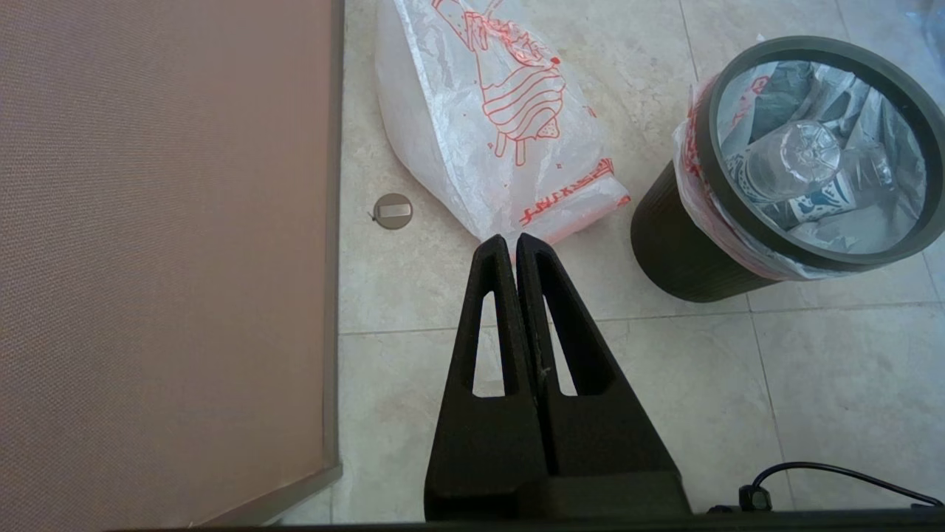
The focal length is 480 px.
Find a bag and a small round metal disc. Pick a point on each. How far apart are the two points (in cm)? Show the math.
Bag: pixel (490, 120), depth ≈ 67.7 cm
Small round metal disc: pixel (392, 207), depth ≈ 73.1 cm
Offset in the image plane ≈ 18.8 cm
Depth offset = 73.1 - 67.7 = 5.4 cm
Total distance = √(offset in the image plane² + depth offset²) = √(18.8² + 5.4²) = 19.6 cm
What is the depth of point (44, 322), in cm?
23.6
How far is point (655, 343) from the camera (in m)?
0.69
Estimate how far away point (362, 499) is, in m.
0.60
